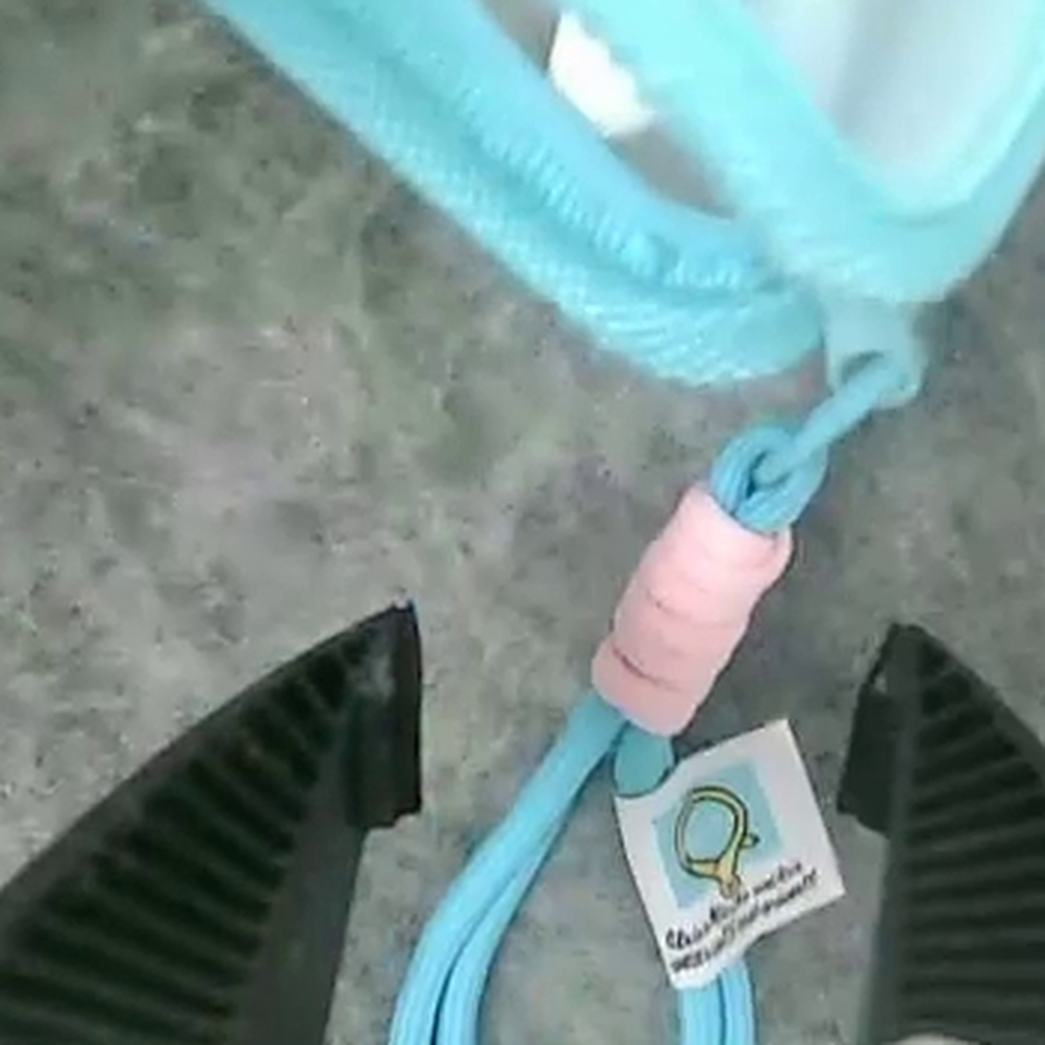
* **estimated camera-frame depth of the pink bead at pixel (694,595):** 16.3 centimeters
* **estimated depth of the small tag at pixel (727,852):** 19.4 centimeters
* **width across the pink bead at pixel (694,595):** 1.5 centimeters
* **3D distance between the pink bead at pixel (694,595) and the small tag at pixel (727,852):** 5.2 centimeters
